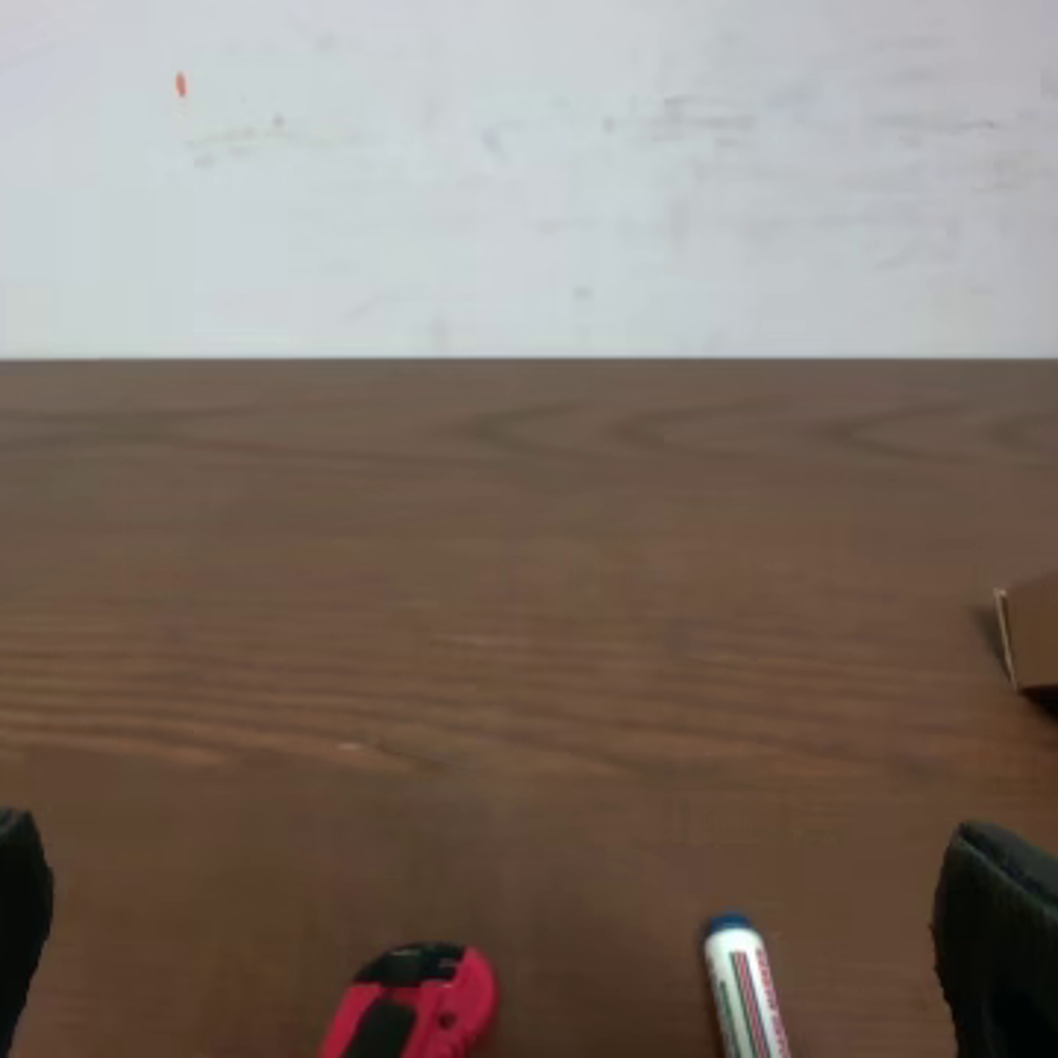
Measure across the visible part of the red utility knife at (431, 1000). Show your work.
Actual size ≈ 4.0 cm
Endpoints: (342, 1000), (498, 1000)
Apparent size = 498 − 342 = 156 px
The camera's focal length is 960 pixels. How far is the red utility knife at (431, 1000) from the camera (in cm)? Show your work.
Distance from the camera = focal length × actual size ÷ apparent size = 960 × 4.0 ÷ 156 = 24.6 cm
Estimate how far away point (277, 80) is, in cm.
51.9
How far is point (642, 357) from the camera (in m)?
0.592
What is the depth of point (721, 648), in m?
0.372
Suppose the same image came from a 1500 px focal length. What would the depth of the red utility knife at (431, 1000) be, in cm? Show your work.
Distance from the camera = focal length × actual size ÷ apparent size = 1500 × 4.0 ÷ 156 = 38.5 cm
